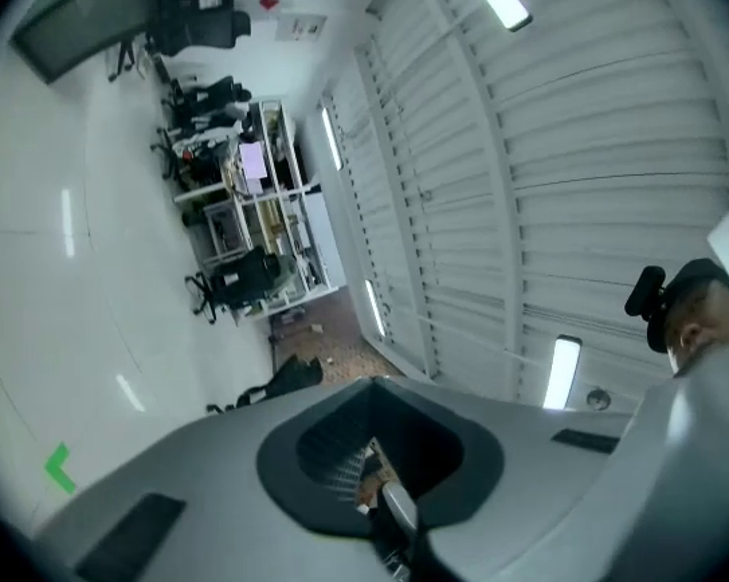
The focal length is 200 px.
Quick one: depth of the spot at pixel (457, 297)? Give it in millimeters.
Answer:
3609
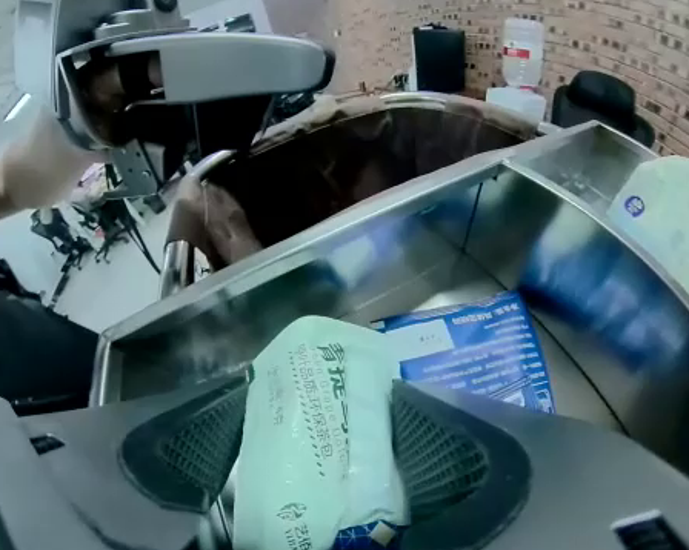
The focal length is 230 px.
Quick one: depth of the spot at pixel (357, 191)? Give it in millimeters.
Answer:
464
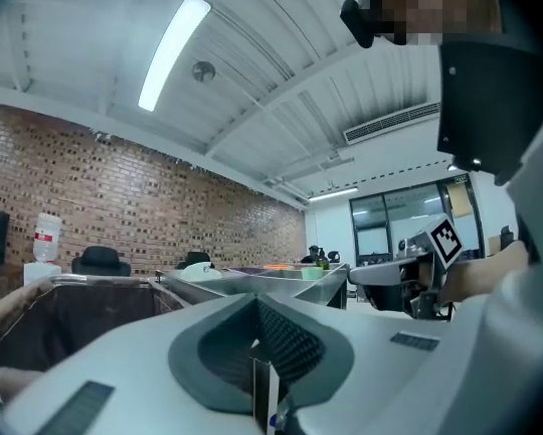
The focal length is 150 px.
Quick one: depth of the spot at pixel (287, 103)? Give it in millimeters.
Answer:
2181
